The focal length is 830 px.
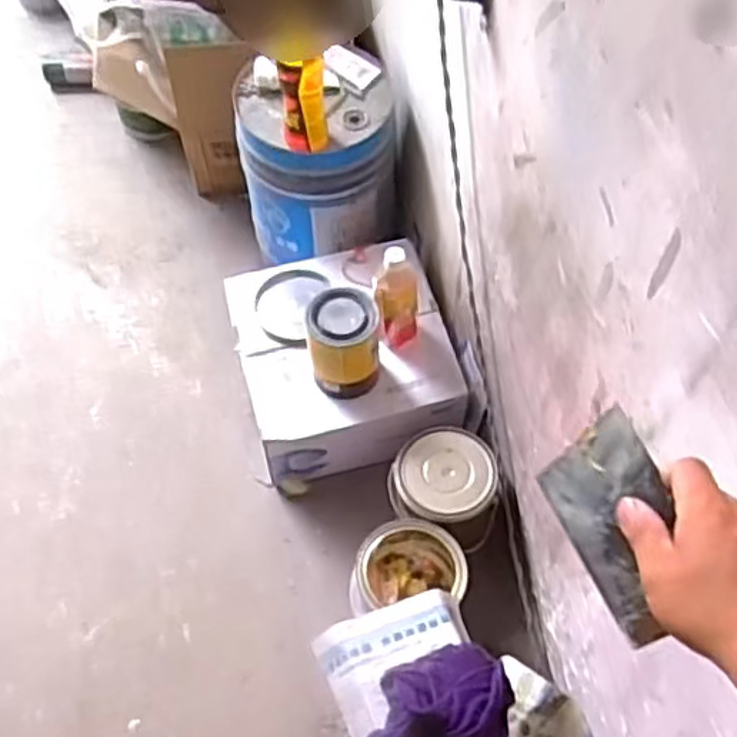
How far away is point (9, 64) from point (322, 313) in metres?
1.21

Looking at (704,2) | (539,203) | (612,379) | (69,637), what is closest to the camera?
(704,2)

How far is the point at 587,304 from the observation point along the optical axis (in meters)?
0.88

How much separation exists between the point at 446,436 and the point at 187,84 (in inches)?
32.87

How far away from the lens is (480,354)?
125.0 cm

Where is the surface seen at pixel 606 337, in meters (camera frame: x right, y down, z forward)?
(0.243, -0.029, 0.849)

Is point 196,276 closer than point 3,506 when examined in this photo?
No

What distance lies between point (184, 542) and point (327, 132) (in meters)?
0.69

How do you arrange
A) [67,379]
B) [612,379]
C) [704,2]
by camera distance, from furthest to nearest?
[67,379]
[612,379]
[704,2]

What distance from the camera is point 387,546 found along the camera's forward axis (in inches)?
51.05

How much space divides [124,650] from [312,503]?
37.0 cm

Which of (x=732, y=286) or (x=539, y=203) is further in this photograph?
(x=539, y=203)

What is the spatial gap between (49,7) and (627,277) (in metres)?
1.70

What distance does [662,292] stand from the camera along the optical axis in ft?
2.39

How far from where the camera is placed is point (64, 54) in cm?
196.5

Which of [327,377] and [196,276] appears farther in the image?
[196,276]

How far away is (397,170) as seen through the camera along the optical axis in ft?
5.10

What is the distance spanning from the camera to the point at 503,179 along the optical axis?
1068mm

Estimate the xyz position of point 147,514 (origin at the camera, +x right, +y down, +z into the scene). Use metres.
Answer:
(-0.358, 0.241, 1.348)

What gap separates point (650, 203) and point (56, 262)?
4.125ft

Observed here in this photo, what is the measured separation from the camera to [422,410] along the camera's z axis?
1313mm

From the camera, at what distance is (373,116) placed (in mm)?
1405

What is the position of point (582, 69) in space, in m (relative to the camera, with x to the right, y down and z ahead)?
(0.202, -0.278, 0.817)
